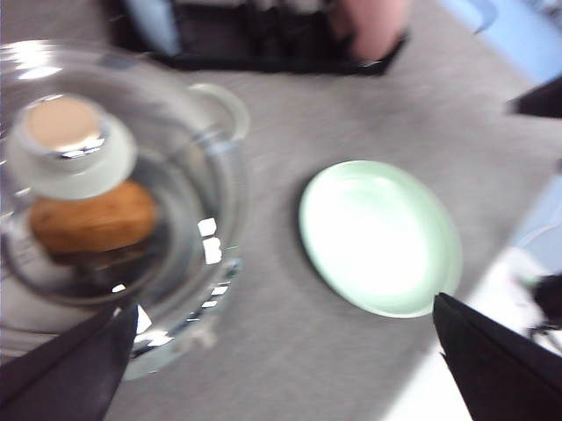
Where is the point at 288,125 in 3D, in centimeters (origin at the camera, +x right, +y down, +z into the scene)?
(-0.5, -11.6, 54.6)

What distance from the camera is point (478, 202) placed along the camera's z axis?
59.2 centimetres

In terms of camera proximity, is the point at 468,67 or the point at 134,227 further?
the point at 468,67

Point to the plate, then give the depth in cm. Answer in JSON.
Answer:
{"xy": [380, 238], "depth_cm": 50.5}

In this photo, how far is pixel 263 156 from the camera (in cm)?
50.9

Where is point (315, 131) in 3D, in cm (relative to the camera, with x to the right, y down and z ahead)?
(3.3, -11.1, 55.8)

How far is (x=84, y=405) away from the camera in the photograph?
0.273 feet

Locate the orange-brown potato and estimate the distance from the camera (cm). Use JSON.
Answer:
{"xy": [91, 219], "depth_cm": 30.5}

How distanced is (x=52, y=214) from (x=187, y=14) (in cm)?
38.9

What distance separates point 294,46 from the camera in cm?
58.6

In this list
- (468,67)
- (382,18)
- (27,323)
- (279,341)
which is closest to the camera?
(27,323)

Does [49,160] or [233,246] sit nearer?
[49,160]

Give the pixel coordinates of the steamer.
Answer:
(219,106)

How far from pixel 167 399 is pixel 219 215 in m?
0.177

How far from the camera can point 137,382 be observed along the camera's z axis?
35.3cm

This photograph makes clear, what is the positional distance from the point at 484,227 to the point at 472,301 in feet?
0.396

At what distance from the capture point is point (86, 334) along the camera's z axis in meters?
0.084

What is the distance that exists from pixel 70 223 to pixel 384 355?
1.094 ft

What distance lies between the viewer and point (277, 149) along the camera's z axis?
522mm

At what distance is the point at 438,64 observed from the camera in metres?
0.728
